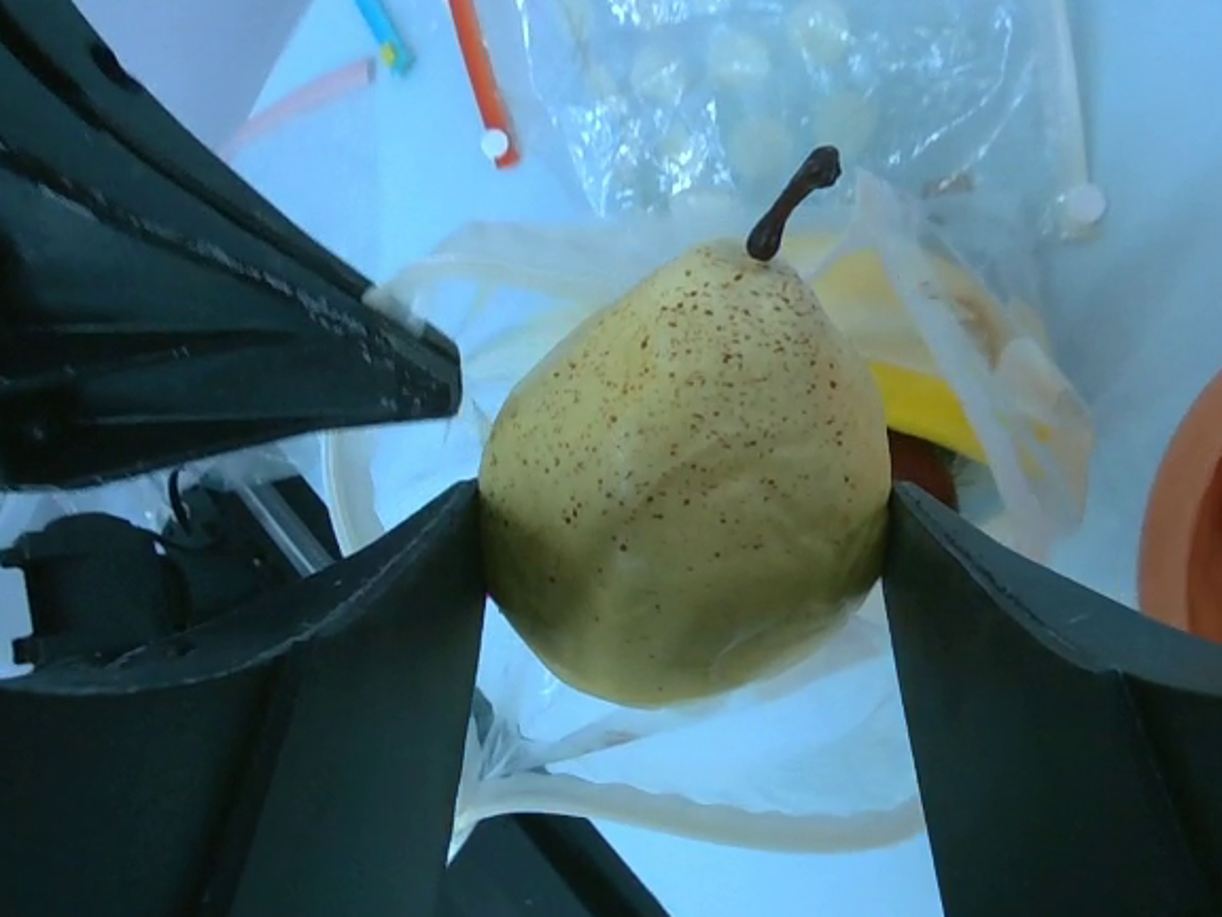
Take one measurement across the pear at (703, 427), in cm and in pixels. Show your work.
Real size ≈ 6.7 cm
Endpoints: (613, 305), (844, 618)
Apparent size = √((844 − 613)² + (618 − 305)²) = 389 px
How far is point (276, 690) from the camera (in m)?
0.078
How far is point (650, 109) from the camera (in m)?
0.429
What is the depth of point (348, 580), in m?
0.104
